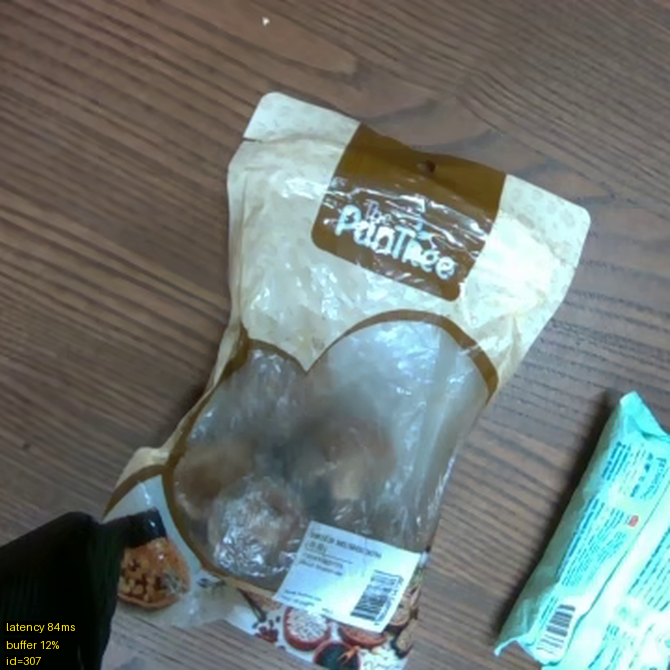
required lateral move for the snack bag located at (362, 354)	left
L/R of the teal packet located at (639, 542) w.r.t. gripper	right
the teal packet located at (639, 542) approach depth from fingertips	0.12 metres
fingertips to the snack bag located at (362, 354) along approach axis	0.15 metres
